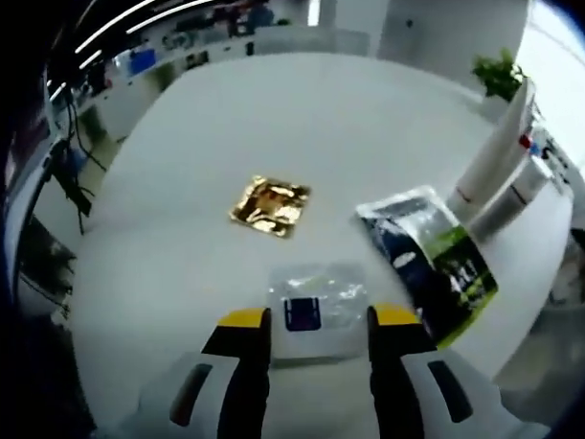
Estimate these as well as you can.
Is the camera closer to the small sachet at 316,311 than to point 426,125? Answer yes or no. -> yes
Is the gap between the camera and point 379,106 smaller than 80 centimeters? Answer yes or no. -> yes
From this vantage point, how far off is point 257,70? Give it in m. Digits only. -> 0.503
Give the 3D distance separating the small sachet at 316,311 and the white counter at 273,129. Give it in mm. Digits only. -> 250
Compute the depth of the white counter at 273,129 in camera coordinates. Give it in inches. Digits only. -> 10.9
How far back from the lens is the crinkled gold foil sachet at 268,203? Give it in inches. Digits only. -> 7.8
